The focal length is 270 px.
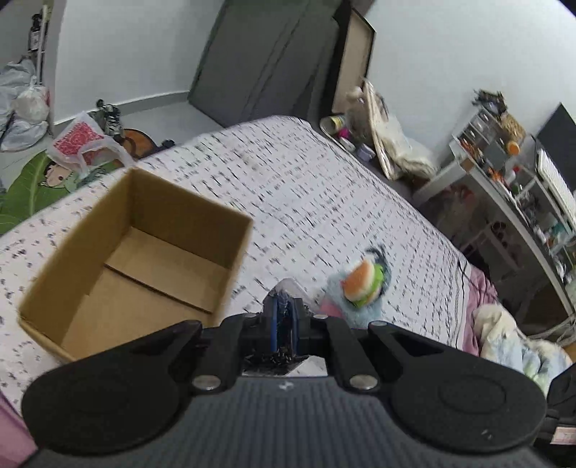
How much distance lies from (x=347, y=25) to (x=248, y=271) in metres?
0.817

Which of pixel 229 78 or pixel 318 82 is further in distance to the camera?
pixel 229 78

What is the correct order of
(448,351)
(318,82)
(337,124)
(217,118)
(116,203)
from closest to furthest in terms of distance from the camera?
(448,351) → (116,203) → (318,82) → (337,124) → (217,118)

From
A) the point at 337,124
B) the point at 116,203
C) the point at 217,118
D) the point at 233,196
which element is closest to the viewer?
the point at 116,203

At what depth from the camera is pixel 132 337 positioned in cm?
22.7

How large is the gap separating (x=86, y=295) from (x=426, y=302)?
523 millimetres

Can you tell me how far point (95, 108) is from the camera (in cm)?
92.6

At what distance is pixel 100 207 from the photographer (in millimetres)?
212

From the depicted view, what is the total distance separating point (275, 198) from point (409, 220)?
1.210 ft

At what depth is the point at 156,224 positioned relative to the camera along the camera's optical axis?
0.296 meters

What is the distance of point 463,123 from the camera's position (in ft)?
2.585

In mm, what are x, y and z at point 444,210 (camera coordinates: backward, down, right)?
(-936, -120, 633)

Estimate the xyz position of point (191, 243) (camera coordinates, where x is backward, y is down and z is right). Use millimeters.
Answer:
(-309, 3, -114)

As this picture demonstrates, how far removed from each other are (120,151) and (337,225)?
90.2cm

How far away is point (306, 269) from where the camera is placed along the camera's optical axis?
383 millimetres

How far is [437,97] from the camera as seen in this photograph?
0.869 meters

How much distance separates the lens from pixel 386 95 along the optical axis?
98.1 centimetres

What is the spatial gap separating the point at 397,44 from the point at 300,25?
1.528 feet

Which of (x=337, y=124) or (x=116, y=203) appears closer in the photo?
(x=116, y=203)

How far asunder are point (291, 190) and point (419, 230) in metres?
0.352

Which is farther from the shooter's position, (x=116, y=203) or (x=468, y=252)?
(x=468, y=252)

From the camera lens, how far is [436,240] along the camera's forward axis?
0.619 m

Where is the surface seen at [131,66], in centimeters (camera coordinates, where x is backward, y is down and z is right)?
(-94.0, -85.3, -75.2)
